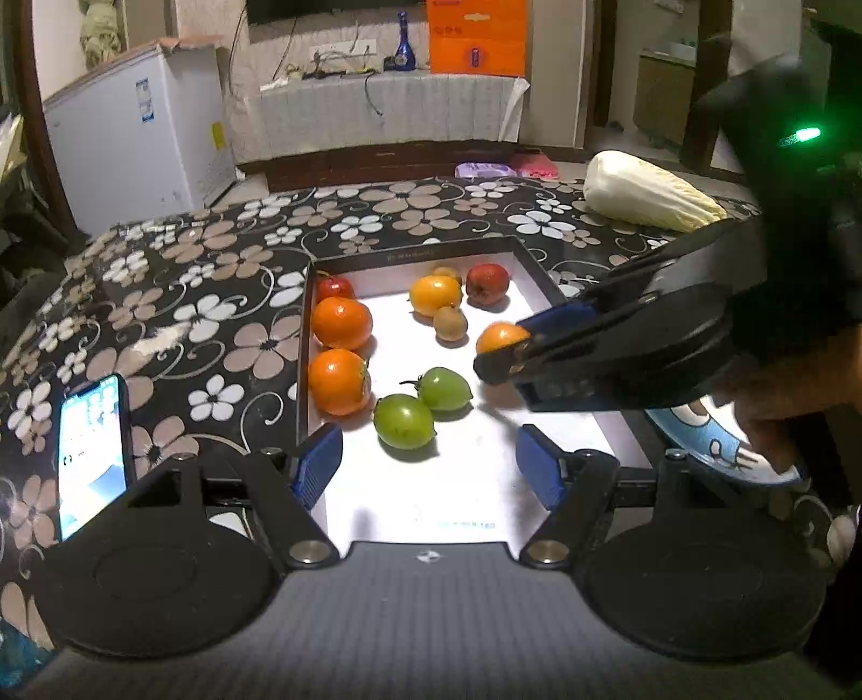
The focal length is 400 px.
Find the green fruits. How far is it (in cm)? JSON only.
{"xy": [403, 420], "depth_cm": 21.1}
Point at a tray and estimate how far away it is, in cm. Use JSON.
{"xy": [543, 280], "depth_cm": 29.0}
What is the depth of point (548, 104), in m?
1.85
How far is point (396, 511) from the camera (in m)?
0.20
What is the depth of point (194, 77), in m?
1.31
